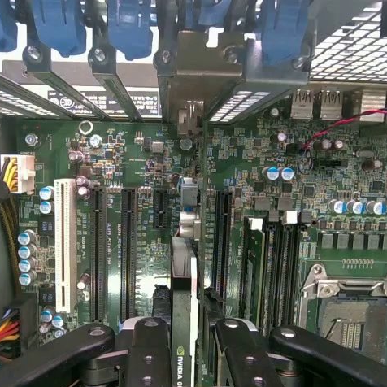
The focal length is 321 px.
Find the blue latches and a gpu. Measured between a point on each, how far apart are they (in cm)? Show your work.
Blue latches: at (131, 24), depth ≈ 8.3 cm
Gpu: at (182, 285), depth ≈ 13.6 cm
Offset across the image ≈ 8.4 cm
Depth offset = 13.6 − 8.3 = 5.3 cm
Distance = √(offset across the image² + depth offset²) = √(8.4² + 5.3²) = 9.9 cm
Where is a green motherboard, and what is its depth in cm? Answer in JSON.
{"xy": [137, 162], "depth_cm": 21.0}
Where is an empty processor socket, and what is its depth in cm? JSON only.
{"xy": [353, 313], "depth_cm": 22.0}
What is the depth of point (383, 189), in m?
0.212
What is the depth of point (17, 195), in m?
0.209
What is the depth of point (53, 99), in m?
0.148
